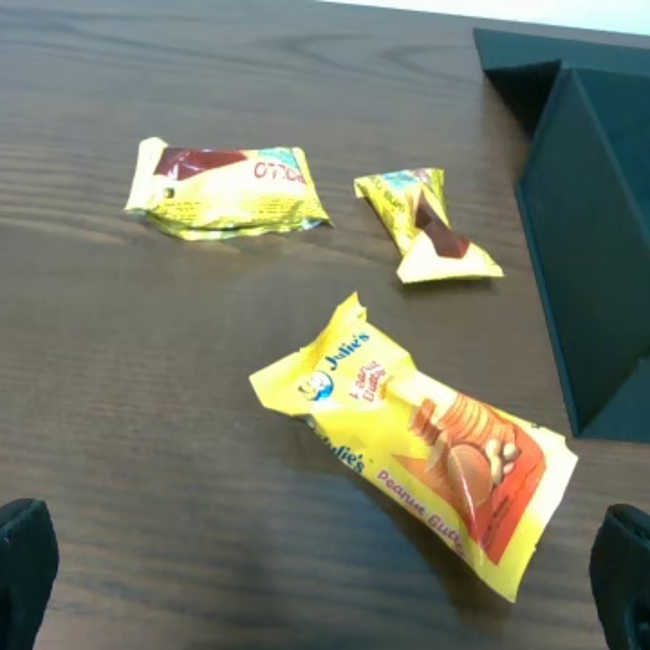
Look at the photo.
Longest visible extent of the yellow Apollo cake packet at column 210, row 192?
A) 3.7 cm
B) 6.0 cm
C) 9.5 cm
D) 2.3 cm
Answer: C)
Measured side to side, is the yellow Apollo cake packet at column 210, row 192 larger than 6 cm?
A) Yes
B) No
Answer: B)
